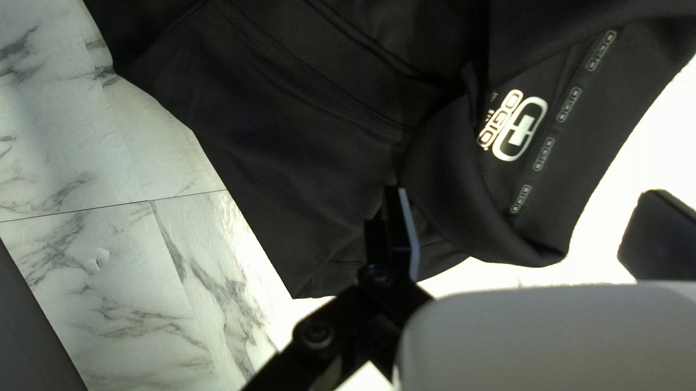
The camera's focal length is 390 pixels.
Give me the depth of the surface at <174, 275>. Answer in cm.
34.1 centimetres

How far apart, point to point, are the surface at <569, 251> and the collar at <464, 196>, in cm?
10.3 centimetres

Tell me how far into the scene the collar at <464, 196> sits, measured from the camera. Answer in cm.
24.4 centimetres

